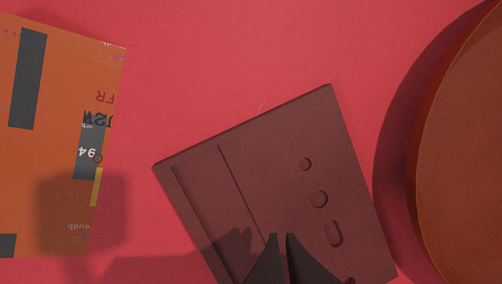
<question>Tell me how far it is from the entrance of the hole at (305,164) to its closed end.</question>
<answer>roughly 3 mm</answer>
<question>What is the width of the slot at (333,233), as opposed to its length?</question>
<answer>roughly 12 mm</answer>
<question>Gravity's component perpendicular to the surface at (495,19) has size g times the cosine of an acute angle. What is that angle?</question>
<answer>roughly 31 degrees</answer>
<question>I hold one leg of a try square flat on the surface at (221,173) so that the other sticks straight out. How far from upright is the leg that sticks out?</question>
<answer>roughly 0 degrees</answer>
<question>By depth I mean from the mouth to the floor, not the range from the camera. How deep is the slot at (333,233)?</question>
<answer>roughly 4 mm</answer>
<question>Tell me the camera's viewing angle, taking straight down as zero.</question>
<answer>roughly 15 degrees</answer>
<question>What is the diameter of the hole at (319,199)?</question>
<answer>roughly 14 mm</answer>
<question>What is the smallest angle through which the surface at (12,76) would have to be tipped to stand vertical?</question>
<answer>roughly 74 degrees</answer>
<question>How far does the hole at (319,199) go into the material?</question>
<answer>roughly 3 mm</answer>
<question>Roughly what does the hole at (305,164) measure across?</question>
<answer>roughly 10 mm</answer>
